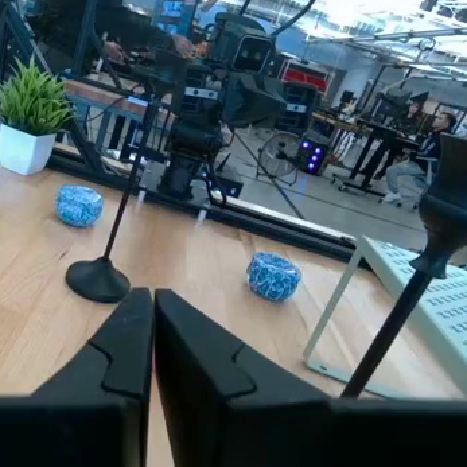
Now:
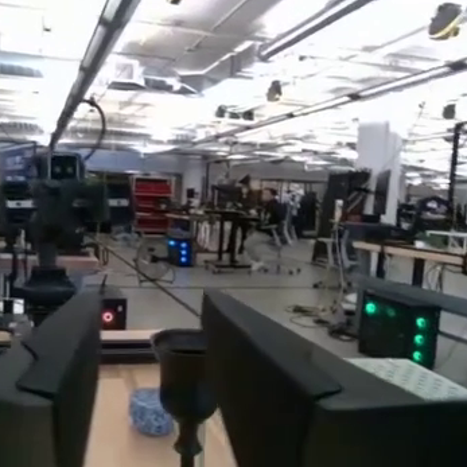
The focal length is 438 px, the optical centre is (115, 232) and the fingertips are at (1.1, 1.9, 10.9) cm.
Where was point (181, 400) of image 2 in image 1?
[456, 205]
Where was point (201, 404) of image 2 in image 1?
out of view
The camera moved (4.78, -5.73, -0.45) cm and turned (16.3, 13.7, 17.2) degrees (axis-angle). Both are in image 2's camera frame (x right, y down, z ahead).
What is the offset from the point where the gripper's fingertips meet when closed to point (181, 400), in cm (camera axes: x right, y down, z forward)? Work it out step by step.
Same point in image 1: (456, 205)
Lens distortion: small
Without the rotation = (456, 205) rotated by (-16.3, -13.7, -17.2) degrees = (309, 252)
Disparity in y = 252 − 400 = -148 px
Pixels from centre = 252 − 232 = 20 px
Depth = (focal length × move down − pixels from centre × move ahead) ÷ disparity = (438 × (-5.73) − 20 × (-0.45)) ÷ (-148) = (-2509.74 − (-9)) ÷ (-148) = -2500.74 ÷ (-148) = 16.9 cm
Right of the camera = (x − centre x) × depth ÷ focal length = (181 − 115) × 16.9 ÷ 438 = 2.5 cm
Down from the camera = (y − centre y) × depth ÷ focal length = (400 − 232) × 16.9 ÷ 438 = 6.5 cm
Offset = (right, down, depth) − fingertips = (2.5, 6.5, 16.9) − (1.1, 1.9, 10.9) = (1.4, 4.6, 6.0) cm
Between the fingers? no
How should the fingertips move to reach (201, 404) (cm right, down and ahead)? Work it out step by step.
Same point in image 1: out of view, so can't triangulate
Depth by eye ≈ 16.5 cm
Right of the camera = (x − centre x) × depth ÷ focal length = (201 − 115) × 16.5 ÷ 438 = 3.2 cm
Down from the camera = (y − centre y) × depth ÷ focal length = (404 − 232) × 16.5 ÷ 438 = 6.5 cm
Offset = (right, down, depth) − fingertips = (3.2, 6.5, 16.5) − (1.1, 1.9, 10.9) = (2.1, 4.6, 5.6) cm
Between the fingers? no
